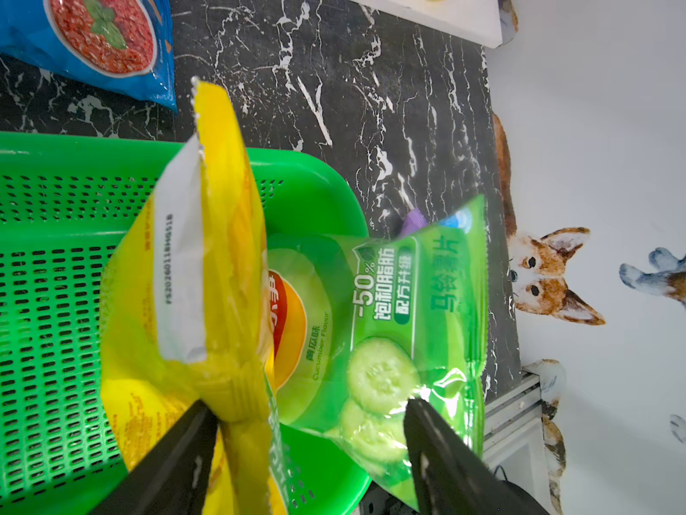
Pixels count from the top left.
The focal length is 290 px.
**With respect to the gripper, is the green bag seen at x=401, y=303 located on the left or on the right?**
right

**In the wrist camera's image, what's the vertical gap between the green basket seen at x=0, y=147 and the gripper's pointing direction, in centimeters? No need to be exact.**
7 up

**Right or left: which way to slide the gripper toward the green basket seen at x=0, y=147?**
left

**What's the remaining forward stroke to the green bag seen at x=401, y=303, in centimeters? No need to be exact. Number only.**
6

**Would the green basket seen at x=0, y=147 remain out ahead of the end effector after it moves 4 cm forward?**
yes

